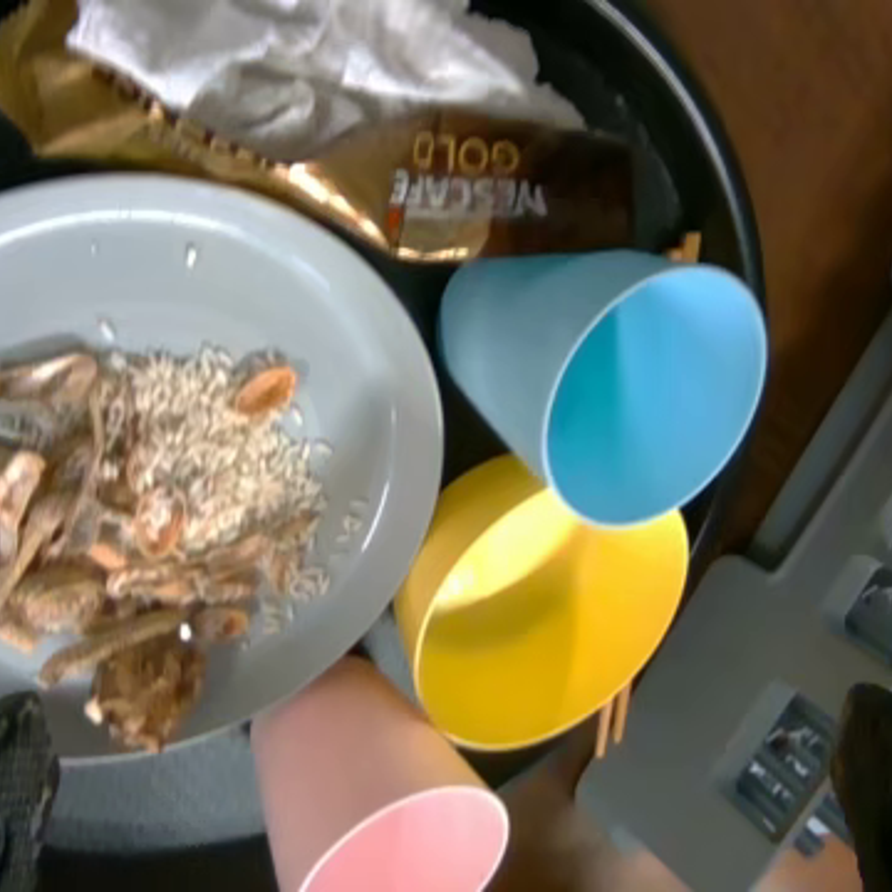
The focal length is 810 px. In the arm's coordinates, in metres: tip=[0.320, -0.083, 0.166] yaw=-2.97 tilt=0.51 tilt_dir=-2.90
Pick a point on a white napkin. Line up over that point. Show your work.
White napkin: pixel (286, 73)
Spot straight below the gripper: (163, 352)
Error right in the picture ≈ 0.030 m
Error up in the picture ≈ 0.073 m
Picture right, in the arm's axes = (cos(yaw), sin(yaw)) = (cos(-2.97), sin(-2.97)) = (-0.985, -0.171)
Picture up, in the arm's axes = (-sin(yaw), cos(yaw)) = (0.171, -0.985)
Move = error right · picture right + error up · picture up = 0.030 · (-0.985, -0.171) + 0.073 · (0.171, -0.985) = (-0.017, -0.077) m
Target = tip + move = (0.320, -0.083) + (-0.017, -0.077) = (0.303, -0.160) m
Length of the move = √((-0.017)² + (-0.077)²) = 0.079 m
Already lined up (within 0.02 m)? 0.079 ≥ 0.02, so no
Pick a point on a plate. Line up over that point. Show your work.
Plate: pixel (137, 263)
Spot straight below the gripper: (163, 352)
Error right in the picture ≈ -0.004 m
Error up in the picture ≈ 0.026 m
Picture right, in the arm's axes = (cos(yaw), sin(yaw)) = (cos(-2.97), sin(-2.97)) = (-0.985, -0.171)
Picture up, in the arm's axes = (-sin(yaw), cos(yaw)) = (0.171, -0.985)
Move = error right · picture right + error up · picture up = -0.004 · (-0.985, -0.171) + 0.026 · (0.171, -0.985) = (0.008, -0.025) m
Target = tip + move = (0.320, -0.083) + (0.008, -0.025) = (0.328, -0.108) m
Length of the move = √(0.008² + (-0.025)²) = 0.026 m
Already lined up (within 0.02 m)? 0.026 ≥ 0.02, so no
